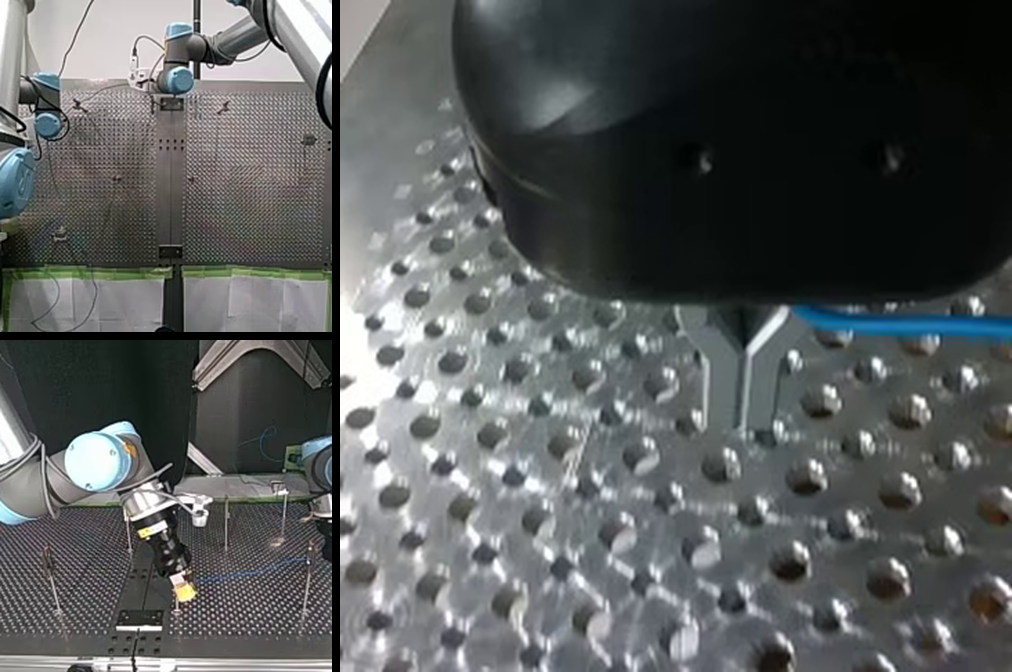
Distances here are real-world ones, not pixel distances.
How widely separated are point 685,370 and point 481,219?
0.295ft

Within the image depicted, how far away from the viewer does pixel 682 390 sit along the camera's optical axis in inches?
8.34

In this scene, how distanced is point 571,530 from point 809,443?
0.059 meters

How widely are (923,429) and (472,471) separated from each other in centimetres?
11.0

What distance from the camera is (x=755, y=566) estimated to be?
0.607 ft

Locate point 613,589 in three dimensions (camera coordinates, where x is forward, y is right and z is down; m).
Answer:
(0.189, -0.014, 0.057)

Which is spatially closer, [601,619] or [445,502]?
[601,619]

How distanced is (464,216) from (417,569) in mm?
110

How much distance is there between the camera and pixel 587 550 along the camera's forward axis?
0.195m

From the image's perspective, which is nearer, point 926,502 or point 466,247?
point 926,502

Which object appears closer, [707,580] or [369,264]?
[707,580]

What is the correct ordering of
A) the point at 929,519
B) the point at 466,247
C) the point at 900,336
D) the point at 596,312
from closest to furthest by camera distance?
1. the point at 929,519
2. the point at 900,336
3. the point at 596,312
4. the point at 466,247

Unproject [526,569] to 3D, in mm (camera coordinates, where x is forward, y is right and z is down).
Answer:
(196, -35, 54)

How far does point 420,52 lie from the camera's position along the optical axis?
31.3 centimetres

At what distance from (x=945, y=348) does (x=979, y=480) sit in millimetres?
33

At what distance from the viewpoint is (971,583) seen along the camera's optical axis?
0.174m

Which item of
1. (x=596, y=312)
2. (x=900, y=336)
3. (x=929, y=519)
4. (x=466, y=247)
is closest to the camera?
(x=929, y=519)

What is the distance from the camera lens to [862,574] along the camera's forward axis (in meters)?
0.179

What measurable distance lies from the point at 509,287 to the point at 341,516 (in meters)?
0.076

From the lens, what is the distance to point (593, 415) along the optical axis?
8.44 inches

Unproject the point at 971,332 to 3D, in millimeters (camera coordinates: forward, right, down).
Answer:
(201, 70, -1)

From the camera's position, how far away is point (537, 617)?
0.190 meters

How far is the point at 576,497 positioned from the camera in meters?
0.203
